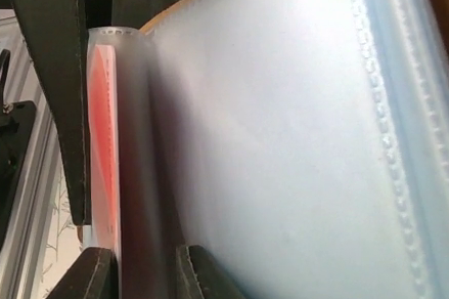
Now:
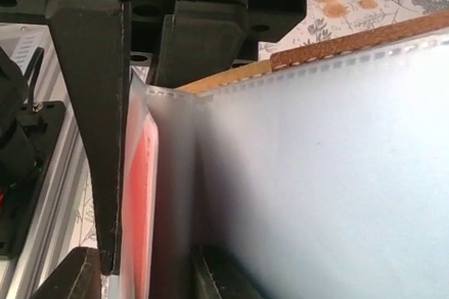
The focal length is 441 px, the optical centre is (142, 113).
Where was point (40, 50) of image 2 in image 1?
[6, 52]
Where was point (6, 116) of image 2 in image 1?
out of view
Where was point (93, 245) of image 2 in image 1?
[71, 233]
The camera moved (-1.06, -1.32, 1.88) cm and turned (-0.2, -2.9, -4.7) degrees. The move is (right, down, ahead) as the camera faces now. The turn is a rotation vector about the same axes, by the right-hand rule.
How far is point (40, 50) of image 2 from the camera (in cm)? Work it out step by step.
Same point in image 1: (6, 52)
Lens distortion: small
With the camera's turn undone = (6, 52) rotated by (0.2, 2.9, 4.7) degrees = (35, 41)
Shift in y = 41 - 50 = -9 px, too small to triangulate
Estimated depth ≈ 62.4 cm
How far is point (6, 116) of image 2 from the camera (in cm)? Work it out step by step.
Same point in image 1: out of view, so can't triangulate
Estimated depth ≈ 39.2 cm
